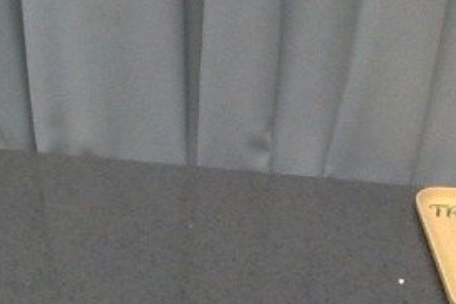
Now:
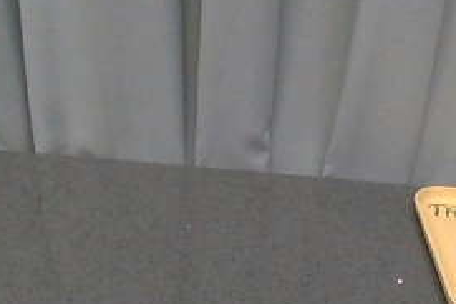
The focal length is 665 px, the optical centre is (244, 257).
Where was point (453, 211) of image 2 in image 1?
[454, 212]
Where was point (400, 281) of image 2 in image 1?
[401, 281]
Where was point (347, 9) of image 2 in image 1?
[349, 9]
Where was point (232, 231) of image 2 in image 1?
[234, 231]
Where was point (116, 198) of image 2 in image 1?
[118, 197]
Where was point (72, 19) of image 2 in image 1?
[74, 18]
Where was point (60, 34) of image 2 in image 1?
[62, 33]
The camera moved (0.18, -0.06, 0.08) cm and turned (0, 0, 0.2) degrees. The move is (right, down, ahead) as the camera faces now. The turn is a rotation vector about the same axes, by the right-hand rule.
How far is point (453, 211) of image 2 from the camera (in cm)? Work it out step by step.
Same point in image 1: (454, 212)
Lens distortion: small
Without the rotation = (454, 212) rotated by (0, 0, -0.2) degrees = (454, 211)
Shift in x = 454 - 453 = 1 px, too small to triangulate
Depth by eye: about 69.8 cm
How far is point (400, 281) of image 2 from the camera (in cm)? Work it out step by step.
Same point in image 1: (401, 281)
Lens distortion: small
Without the rotation = (401, 281) rotated by (0, 0, -0.2) degrees = (401, 280)
Shift in x = 401 - 400 = 1 px, too small to triangulate
Depth by eye: about 58.5 cm
